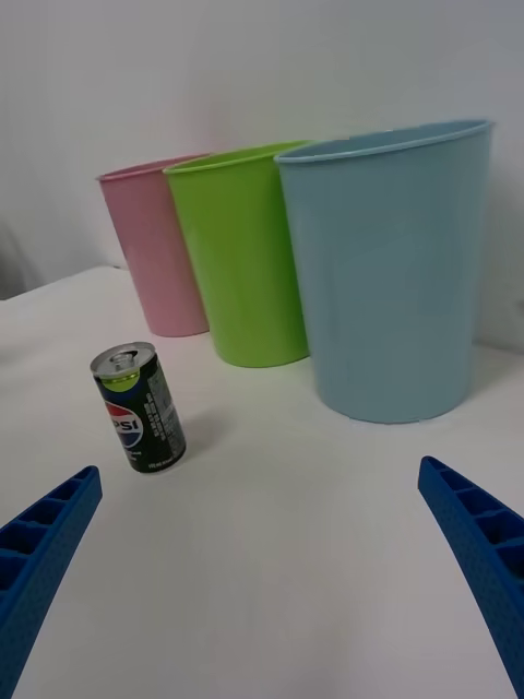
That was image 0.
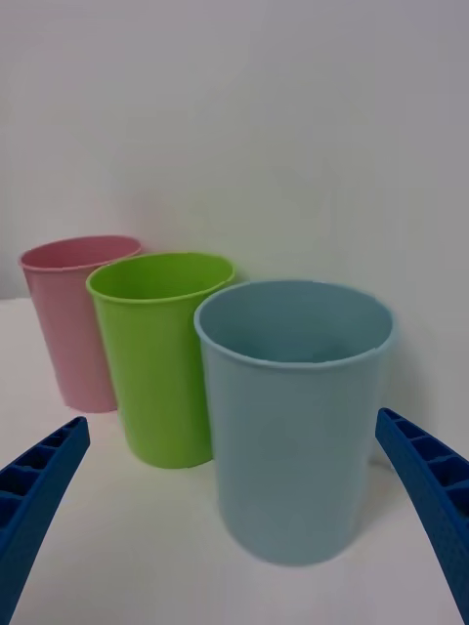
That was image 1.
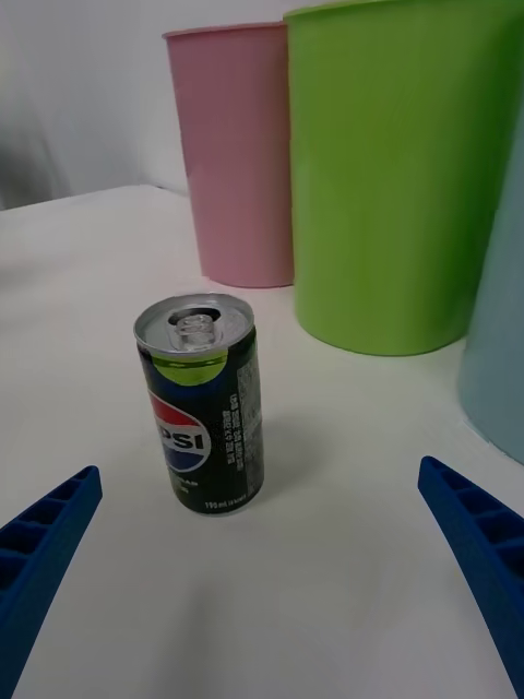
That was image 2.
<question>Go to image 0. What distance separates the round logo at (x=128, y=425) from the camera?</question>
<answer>That's 34.5 cm.</answer>
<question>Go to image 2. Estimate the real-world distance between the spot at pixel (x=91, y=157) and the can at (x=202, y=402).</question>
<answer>About 112.7 cm apart.</answer>
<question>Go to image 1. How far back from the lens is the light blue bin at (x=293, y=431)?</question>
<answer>The depth is 28.0 cm.</answer>
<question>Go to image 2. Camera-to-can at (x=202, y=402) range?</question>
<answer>Roughly 17.9 cm from the viewpoint.</answer>
